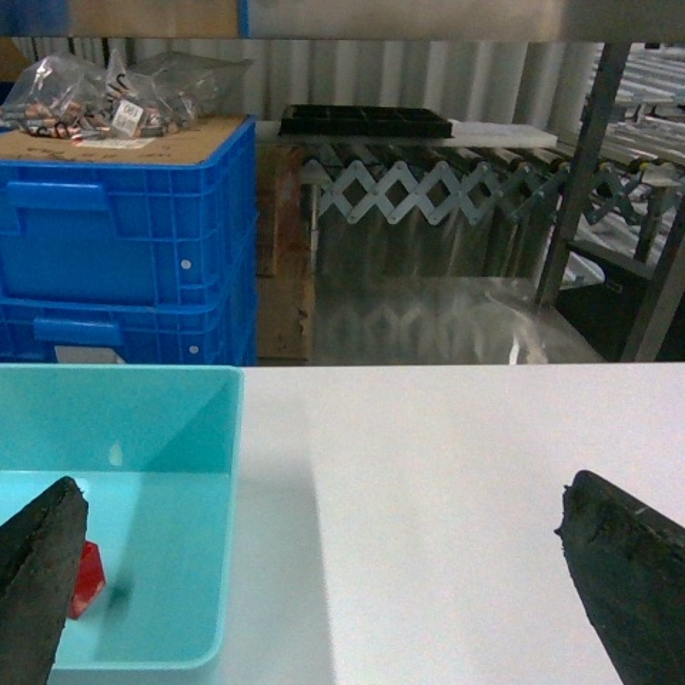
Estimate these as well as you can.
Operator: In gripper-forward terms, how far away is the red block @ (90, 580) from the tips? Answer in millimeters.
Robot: ~165 millimetres
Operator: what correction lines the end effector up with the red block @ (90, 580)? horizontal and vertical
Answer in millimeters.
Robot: left 124 millimetres, down 234 millimetres
